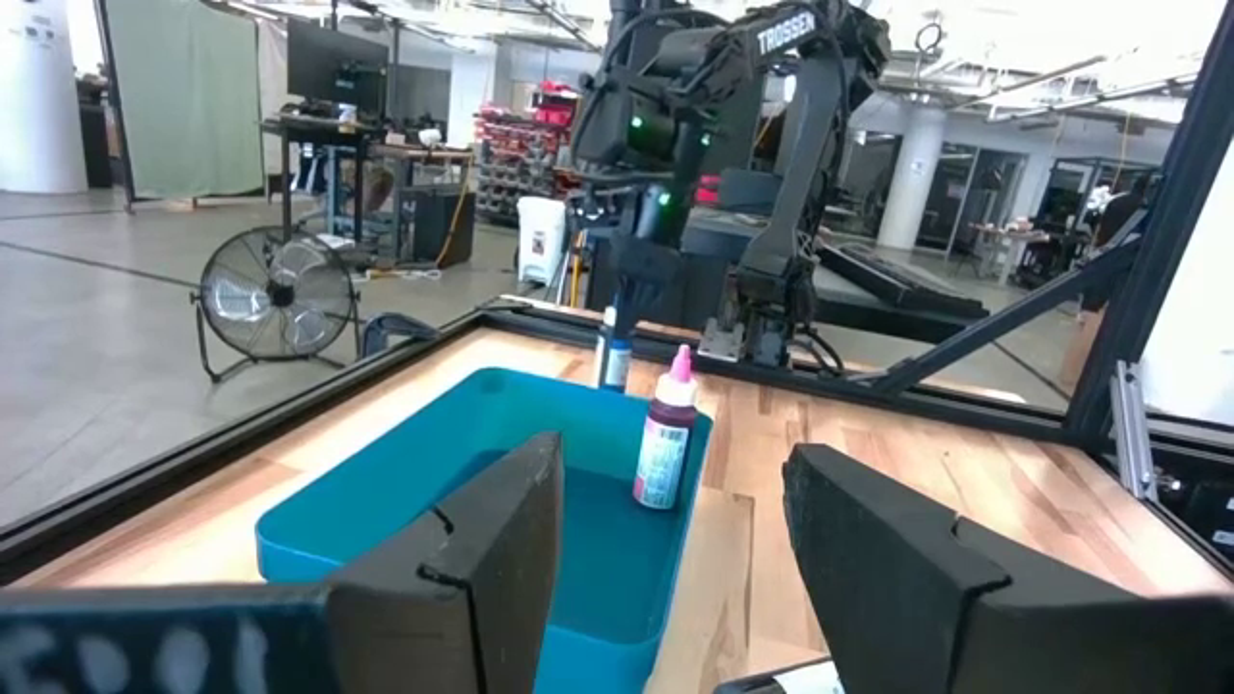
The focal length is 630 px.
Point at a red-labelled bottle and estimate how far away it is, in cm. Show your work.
Pixel: (670, 417)
Edges: (650, 507), (686, 346)
Span in pixels = sqrt((686 - 650)**2 + (507 - 346)**2) = 165 px
Physical span ~ 11.7 cm
Distance from the camera = focal length * physical span / span in pixels = 630 * 11.7 / 165 = 44.7 cm
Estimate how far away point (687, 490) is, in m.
0.45
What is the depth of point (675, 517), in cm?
43.6
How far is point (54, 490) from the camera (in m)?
1.42
